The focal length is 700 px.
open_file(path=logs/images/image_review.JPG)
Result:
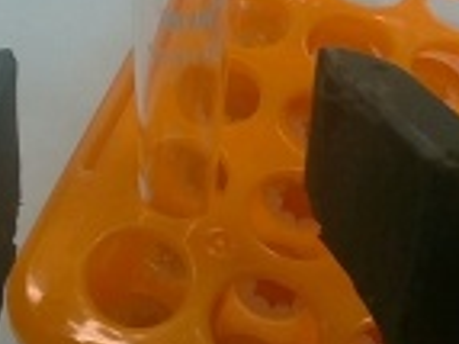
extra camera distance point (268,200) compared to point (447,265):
0.053 m
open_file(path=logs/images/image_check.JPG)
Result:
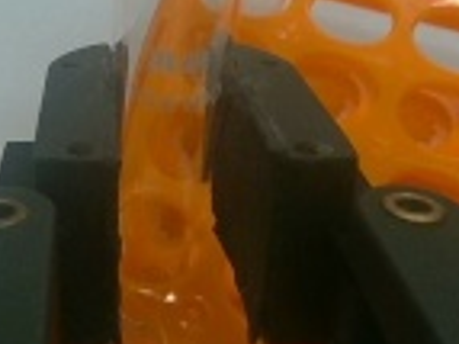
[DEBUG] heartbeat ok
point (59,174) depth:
0.076 m
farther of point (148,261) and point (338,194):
point (148,261)
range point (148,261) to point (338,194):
0.033 m
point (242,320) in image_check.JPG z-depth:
0.106 m
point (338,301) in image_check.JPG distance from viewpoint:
0.083 m
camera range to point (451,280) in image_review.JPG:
0.082 m
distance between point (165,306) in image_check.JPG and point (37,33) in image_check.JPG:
0.134 m
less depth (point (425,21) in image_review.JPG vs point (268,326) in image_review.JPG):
point (268,326) in image_review.JPG
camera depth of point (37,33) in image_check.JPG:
0.208 m
